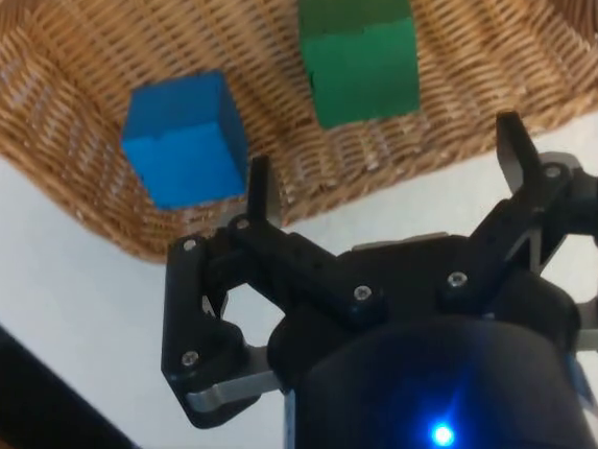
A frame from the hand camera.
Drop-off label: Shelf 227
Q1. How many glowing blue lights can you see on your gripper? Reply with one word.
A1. One

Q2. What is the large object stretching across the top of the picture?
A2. A wicker basket

Q3. the wicker basket at pixel x=54, y=64 further than 0.2 metres from cam
Reply YES or NO.
A3. YES

Q4. Give me the range from the camera to the green block at pixel x=358, y=47.
A4. About 0.271 metres from the camera.

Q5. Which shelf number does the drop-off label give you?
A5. Shelf 227

Q6. So is the blue block at pixel x=188, y=139 further from the camera than 0.71 metres, would you say? Reply YES or NO.
A6. NO

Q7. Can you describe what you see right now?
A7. Your black gripper is open over a white surface, next to a woven container holding a blue block and a green block.

Q8. Tell me which of point x=560, y=21 and point x=52, y=245 sits nearer to the lens.
A8. I'd say point x=560, y=21.

